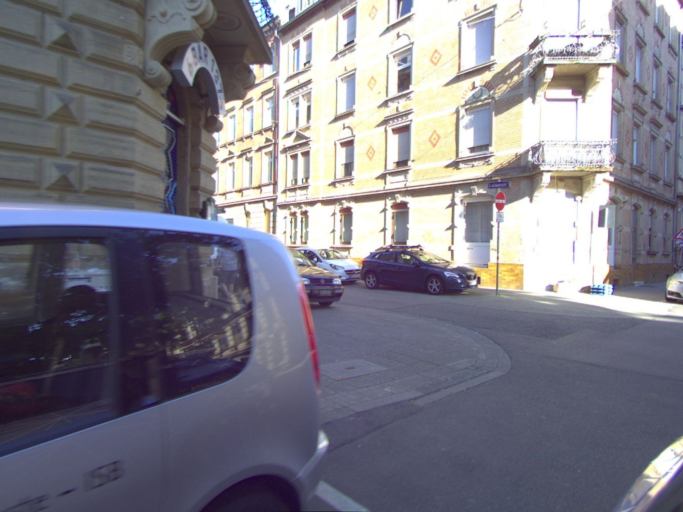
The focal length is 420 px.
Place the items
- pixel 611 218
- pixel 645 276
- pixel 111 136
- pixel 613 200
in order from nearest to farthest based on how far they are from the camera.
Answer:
1. pixel 111 136
2. pixel 611 218
3. pixel 613 200
4. pixel 645 276

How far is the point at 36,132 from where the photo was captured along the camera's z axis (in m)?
4.00

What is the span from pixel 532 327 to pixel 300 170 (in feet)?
62.3

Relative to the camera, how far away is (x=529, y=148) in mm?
15137

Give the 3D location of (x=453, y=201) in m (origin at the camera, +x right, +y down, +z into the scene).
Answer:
(4.53, -2.16, 17.45)

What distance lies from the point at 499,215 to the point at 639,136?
34.4ft

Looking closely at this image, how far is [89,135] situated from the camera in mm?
4317

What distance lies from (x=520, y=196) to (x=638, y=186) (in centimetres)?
658

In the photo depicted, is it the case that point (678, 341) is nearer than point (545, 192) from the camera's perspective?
Yes

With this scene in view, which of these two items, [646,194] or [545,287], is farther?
[646,194]

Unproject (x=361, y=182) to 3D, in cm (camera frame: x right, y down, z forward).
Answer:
(99, -354, 2131)

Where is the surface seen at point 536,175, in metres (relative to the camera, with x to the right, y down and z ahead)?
(6.76, -2.70, 15.01)

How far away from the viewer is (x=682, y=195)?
23510 mm

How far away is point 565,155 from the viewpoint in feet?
46.4

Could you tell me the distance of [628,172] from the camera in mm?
17428

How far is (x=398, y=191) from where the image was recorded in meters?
19.4

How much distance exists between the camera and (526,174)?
15.2m

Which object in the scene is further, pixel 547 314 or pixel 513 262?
pixel 513 262

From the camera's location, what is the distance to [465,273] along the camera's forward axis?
13.7 metres

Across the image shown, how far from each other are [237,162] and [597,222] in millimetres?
23361

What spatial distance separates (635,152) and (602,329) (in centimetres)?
1350

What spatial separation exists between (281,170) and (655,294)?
64.1 feet

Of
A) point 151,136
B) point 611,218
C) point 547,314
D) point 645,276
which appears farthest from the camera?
point 645,276
